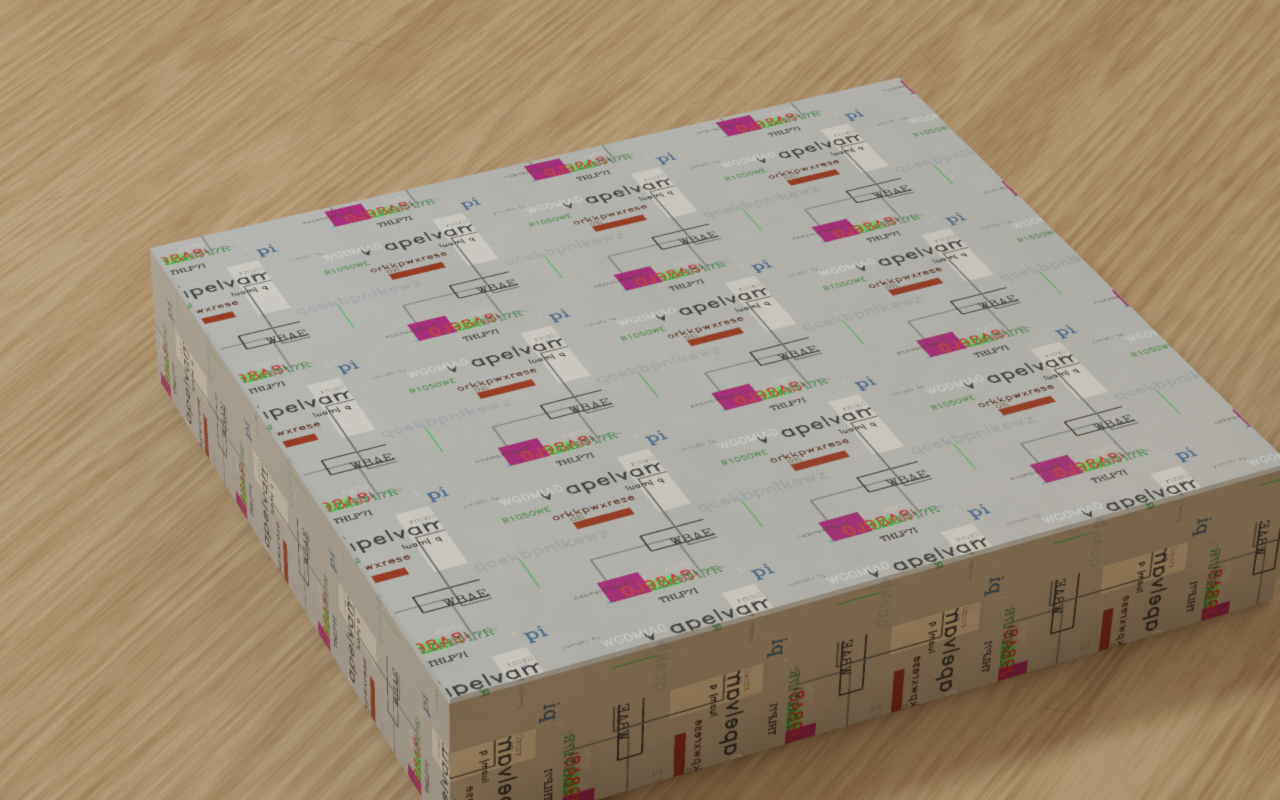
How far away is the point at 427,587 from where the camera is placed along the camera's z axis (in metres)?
0.865

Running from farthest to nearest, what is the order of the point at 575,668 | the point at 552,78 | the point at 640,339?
the point at 552,78, the point at 640,339, the point at 575,668

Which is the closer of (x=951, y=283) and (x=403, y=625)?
(x=403, y=625)

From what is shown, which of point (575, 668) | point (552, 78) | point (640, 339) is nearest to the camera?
point (575, 668)

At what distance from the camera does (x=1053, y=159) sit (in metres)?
1.102

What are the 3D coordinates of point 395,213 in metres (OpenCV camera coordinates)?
(-0.064, -0.049, 0.992)

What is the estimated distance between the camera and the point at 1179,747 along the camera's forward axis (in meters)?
0.890

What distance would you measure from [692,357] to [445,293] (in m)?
0.068

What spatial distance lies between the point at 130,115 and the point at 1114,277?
0.291 m

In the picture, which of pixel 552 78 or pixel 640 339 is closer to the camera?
pixel 640 339

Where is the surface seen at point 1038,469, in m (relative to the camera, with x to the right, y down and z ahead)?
(0.095, 0.017, 0.907)

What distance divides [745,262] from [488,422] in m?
0.096

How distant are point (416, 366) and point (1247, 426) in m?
0.204

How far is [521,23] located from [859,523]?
0.320 m

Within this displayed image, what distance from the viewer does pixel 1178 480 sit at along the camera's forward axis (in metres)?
0.904

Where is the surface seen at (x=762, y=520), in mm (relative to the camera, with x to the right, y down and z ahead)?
(29, 28, 888)

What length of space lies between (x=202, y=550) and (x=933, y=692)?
0.186 metres

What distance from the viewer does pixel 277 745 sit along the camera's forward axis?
2.899 ft

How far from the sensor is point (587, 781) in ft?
2.837

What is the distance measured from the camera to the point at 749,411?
0.923 metres

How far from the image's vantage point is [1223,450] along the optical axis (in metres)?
0.915

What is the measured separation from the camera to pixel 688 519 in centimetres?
88.8
